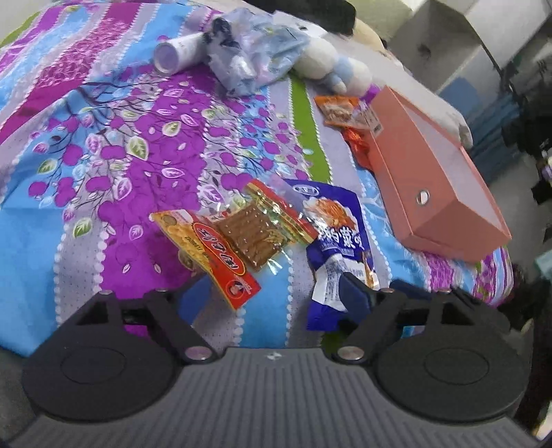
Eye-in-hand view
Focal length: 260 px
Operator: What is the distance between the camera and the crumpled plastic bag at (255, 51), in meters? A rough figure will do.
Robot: 0.40 meters
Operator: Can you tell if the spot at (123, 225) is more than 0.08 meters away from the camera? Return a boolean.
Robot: True
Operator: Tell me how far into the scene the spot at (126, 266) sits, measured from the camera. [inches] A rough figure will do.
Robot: 7 inches
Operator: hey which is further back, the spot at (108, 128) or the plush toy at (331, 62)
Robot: The plush toy at (331, 62)
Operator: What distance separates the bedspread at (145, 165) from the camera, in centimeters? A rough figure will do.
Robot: 23 centimeters
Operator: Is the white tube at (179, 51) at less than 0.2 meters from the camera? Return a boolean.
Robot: False
